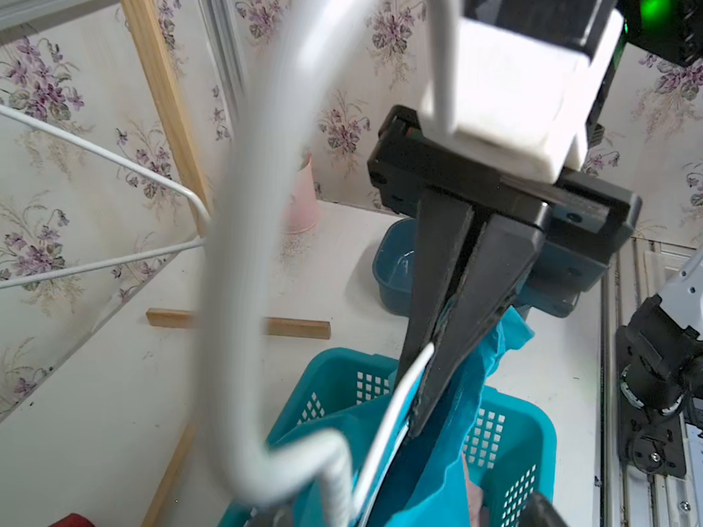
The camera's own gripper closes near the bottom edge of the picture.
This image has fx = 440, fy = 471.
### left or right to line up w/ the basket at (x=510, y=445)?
right

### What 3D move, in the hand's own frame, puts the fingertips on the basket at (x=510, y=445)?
4.2 inches right; 11.0 inches down; 10.7 inches forward.

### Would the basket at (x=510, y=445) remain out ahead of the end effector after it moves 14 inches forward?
Nope.

